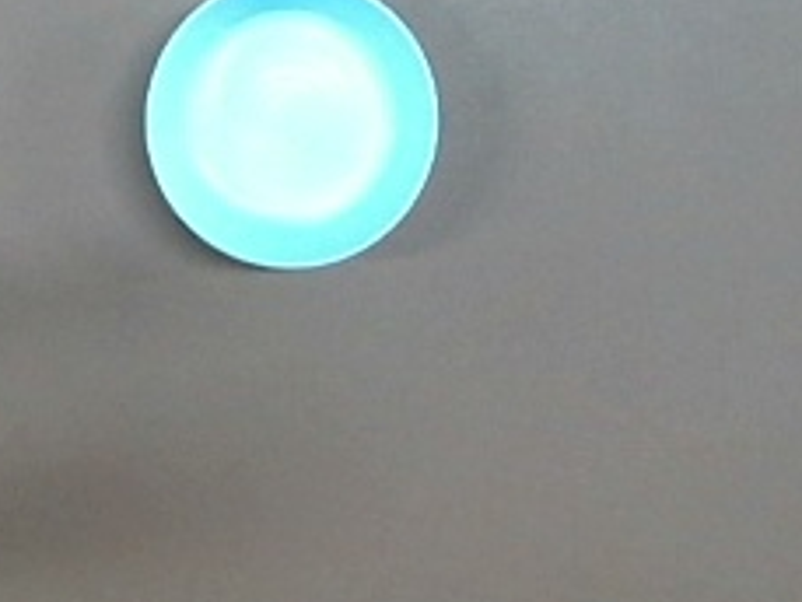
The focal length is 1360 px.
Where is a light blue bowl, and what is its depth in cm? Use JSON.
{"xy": [292, 92], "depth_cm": 58.7}
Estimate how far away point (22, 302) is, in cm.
61.5
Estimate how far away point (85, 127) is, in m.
0.601
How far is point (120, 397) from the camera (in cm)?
62.2
